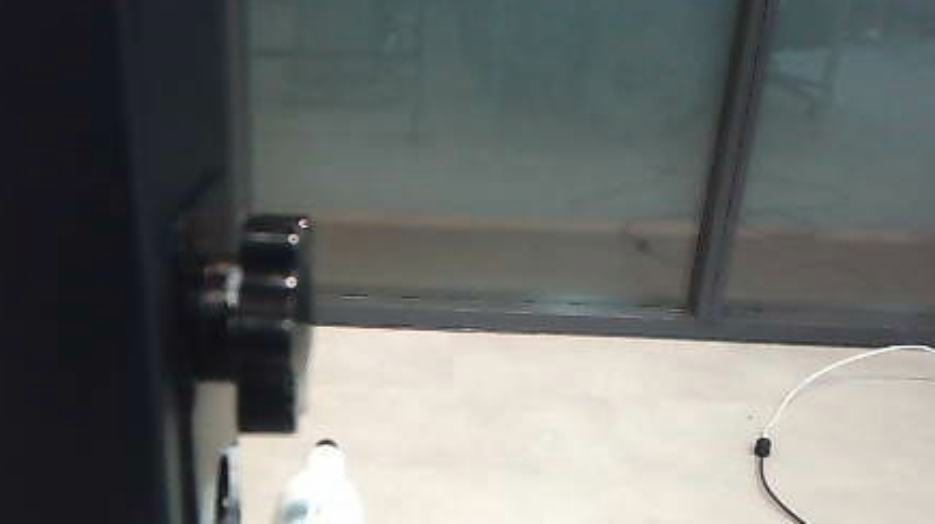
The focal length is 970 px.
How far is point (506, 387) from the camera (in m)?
2.00
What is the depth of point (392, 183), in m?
2.10
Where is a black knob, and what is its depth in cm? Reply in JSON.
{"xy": [259, 295], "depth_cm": 8.9}
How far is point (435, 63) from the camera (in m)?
1.99
